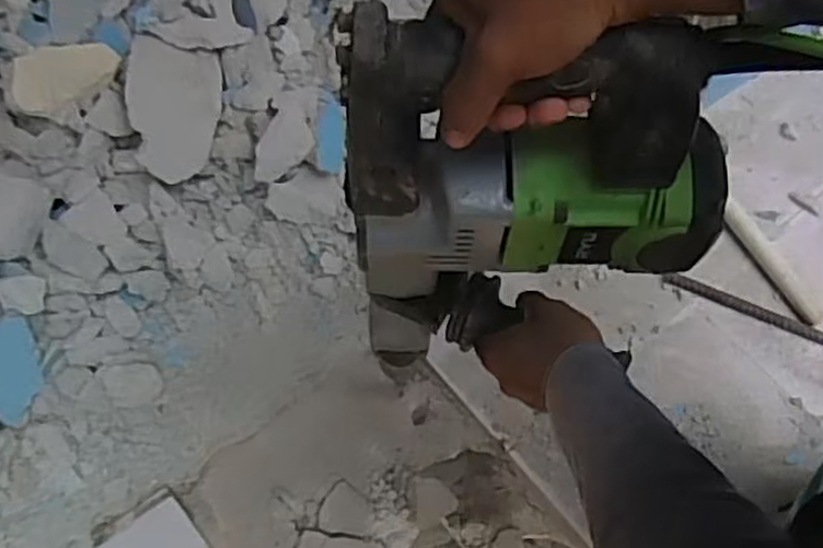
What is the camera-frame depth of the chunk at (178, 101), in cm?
91.3
